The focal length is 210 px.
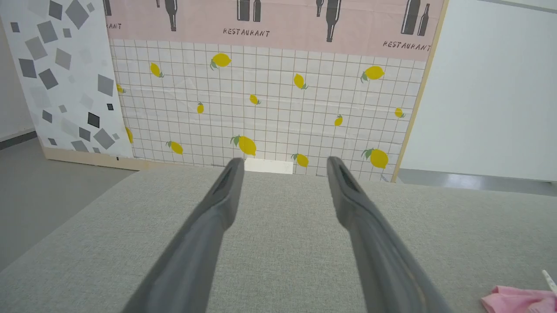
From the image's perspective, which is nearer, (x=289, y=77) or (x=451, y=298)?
(x=451, y=298)

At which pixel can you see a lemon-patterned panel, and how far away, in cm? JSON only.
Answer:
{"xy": [270, 100], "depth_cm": 86.3}

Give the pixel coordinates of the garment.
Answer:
[513,300]

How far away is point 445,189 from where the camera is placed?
1.431ft

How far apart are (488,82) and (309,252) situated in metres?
1.21

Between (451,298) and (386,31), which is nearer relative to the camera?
(451,298)

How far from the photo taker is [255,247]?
0.27m

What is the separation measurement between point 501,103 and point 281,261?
4.282 ft

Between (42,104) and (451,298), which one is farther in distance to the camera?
(42,104)

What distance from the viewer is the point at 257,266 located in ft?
0.80

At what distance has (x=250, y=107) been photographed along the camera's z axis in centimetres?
88.2

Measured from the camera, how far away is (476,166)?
1081 mm

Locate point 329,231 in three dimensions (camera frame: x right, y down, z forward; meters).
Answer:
(0.073, 0.117, 0.295)

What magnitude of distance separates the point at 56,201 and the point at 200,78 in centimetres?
78.3

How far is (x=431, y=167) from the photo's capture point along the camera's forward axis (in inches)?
43.53

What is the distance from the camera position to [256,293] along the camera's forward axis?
21.5cm

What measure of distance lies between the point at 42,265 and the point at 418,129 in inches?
50.32

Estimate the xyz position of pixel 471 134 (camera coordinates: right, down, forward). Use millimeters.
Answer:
(964, -67, 1019)

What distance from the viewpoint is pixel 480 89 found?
0.94m
